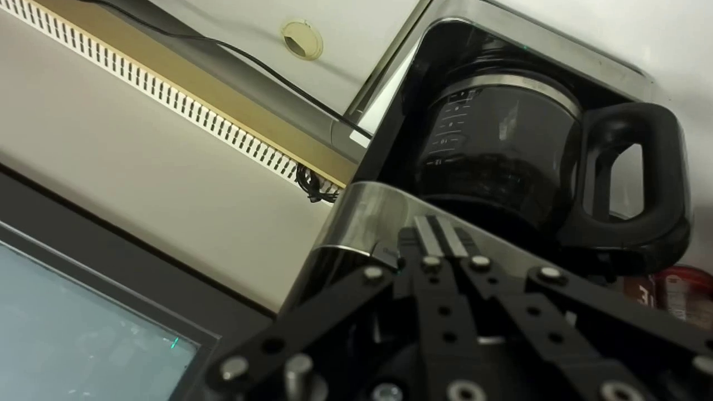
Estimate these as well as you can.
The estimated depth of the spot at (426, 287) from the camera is 0.11 m.
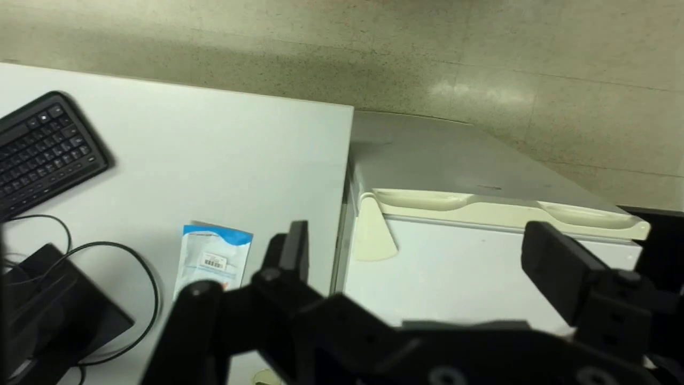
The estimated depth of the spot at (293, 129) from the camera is 0.72 m.
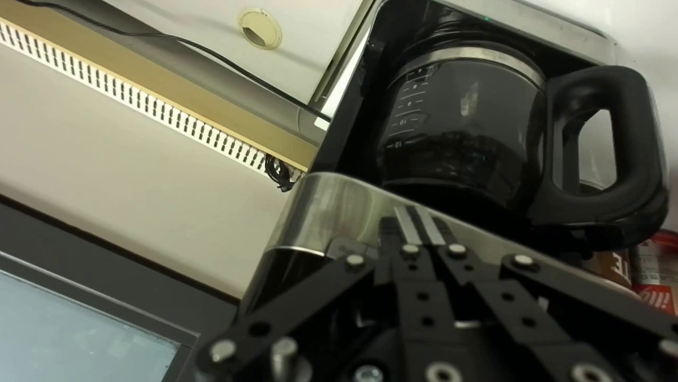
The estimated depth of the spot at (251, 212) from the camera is 0.60 m.
